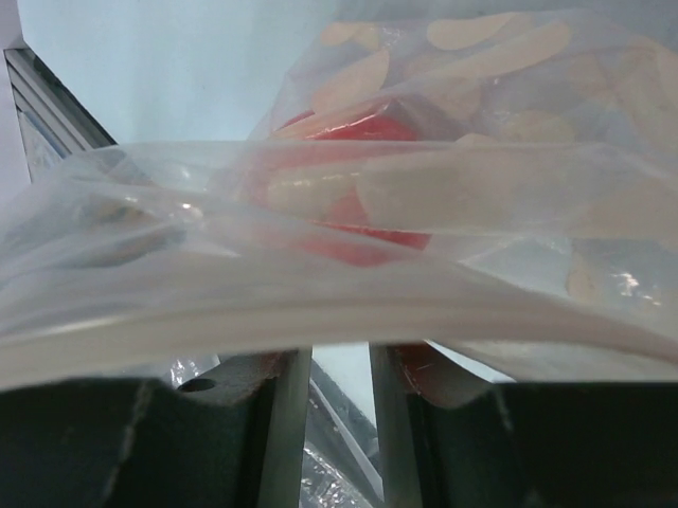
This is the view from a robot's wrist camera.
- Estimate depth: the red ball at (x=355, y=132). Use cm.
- 21.4 cm.
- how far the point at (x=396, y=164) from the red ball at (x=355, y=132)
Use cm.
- 3.3 cm.
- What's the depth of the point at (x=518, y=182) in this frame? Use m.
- 0.172 m.
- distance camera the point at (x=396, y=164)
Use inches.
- 7.7 in.
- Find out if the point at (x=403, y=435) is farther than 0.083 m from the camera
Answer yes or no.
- No.
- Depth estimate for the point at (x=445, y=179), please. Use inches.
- 7.4 in.
